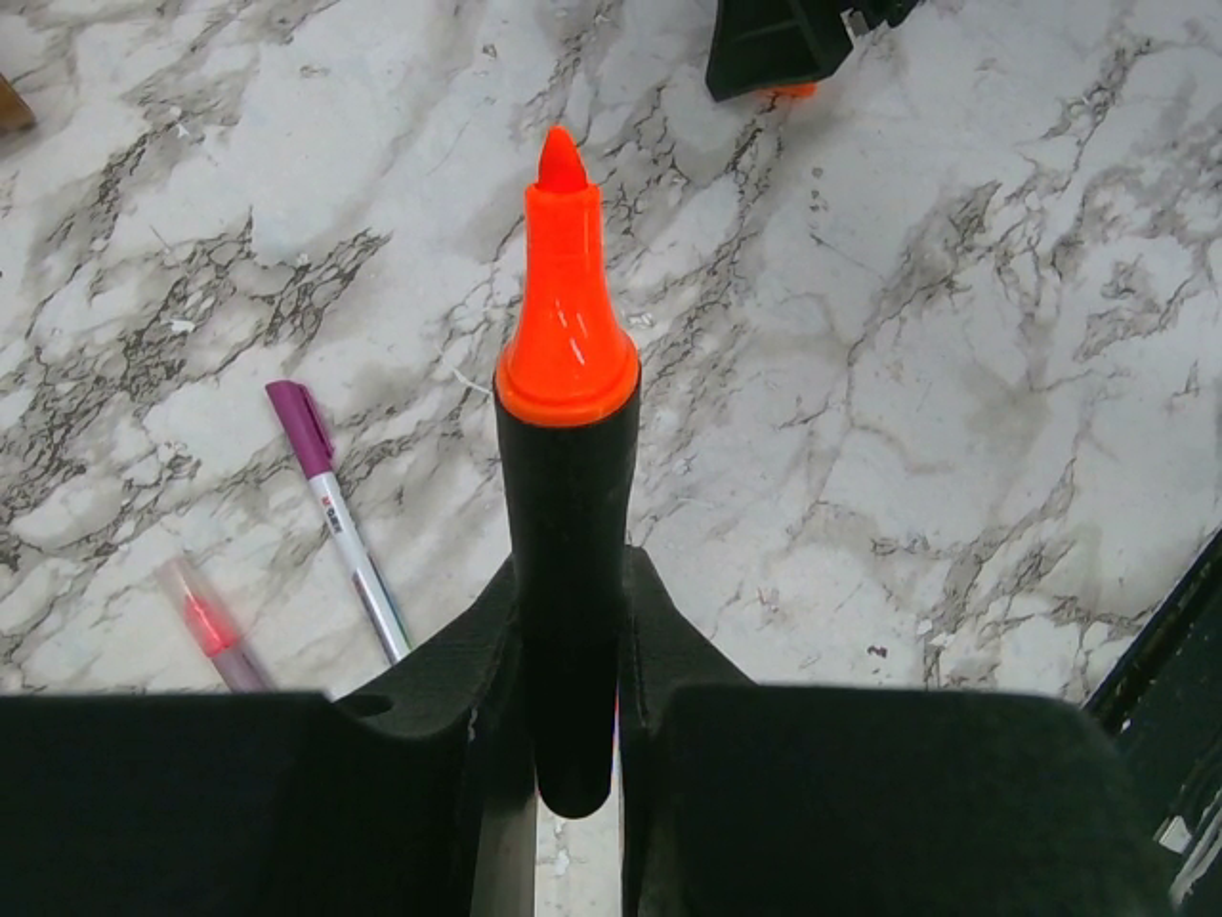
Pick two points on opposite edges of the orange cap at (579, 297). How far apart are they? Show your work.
True span ≈ 2.5 cm
Edge pixels: (559, 426), (597, 191)
Apparent span = √((597 - 559)² + (426 - 191)²) = 238 px
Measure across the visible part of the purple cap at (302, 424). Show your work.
True span ≈ 4.0 cm
Edge pixels: (282, 380), (323, 470)
Apparent span = √((323 - 282)² + (470 - 380)²) = 99 px
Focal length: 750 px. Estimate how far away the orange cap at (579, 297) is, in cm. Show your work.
Distance from the camera = focal length · true span / apparent span = 750 · 2.5 / 238 = 7.9 cm
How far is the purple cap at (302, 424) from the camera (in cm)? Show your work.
Distance from the camera = focal length · true span / apparent span = 750 · 4.0 / 99 = 30.3 cm
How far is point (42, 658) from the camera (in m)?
0.277
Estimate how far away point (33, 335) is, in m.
0.293
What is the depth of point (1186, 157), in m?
0.410
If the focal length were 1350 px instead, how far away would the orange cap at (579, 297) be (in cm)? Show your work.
Distance from the camera = focal length · true span / apparent span = 1350 · 2.5 / 238 = 14.2 cm
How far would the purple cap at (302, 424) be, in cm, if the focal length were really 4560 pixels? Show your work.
Distance from the camera = focal length · true span / apparent span = 4560 · 4.0 / 99 = 184.2 cm
